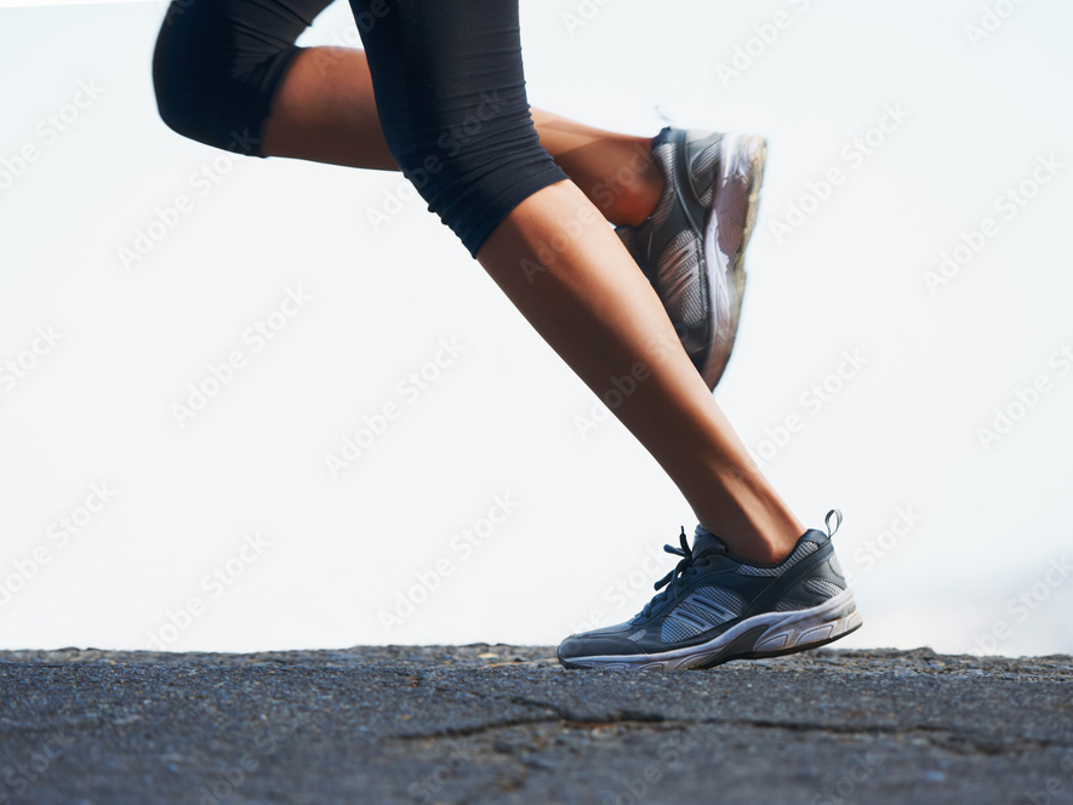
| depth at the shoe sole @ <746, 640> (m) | 1.2 |
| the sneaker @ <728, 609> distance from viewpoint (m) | 1.2 |
